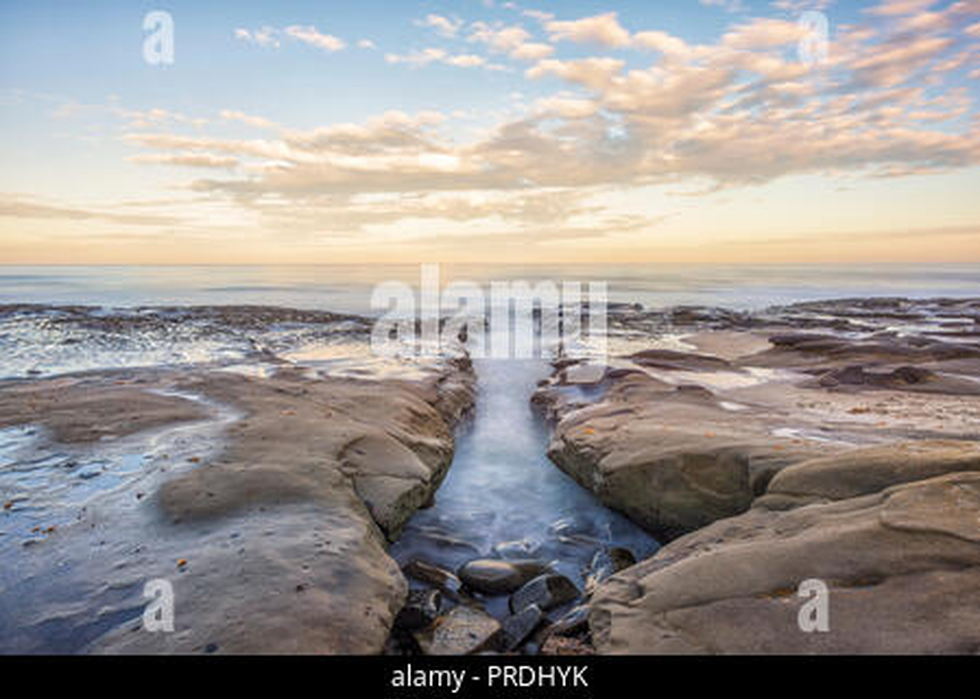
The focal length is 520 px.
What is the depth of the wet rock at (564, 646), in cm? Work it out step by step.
Opposite edges: (540, 648), (595, 651)
Real span ≈ 39.7 cm
Apparent span = √((595 - 540)² + (651 - 648)²) = 55 px
Distance = focal length × real span / apparent span = 520 × 39.7 / 55 = 375.3 cm
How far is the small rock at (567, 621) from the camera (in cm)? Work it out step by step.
Opposite edges: (550, 632), (589, 607)
Real span ≈ 36.0 cm
Apparent span = √((589 - 550)² + (632 - 607)²) = 46 px
Distance = focal length × real span / apparent span = 520 × 36.0 / 46 = 407.0 cm
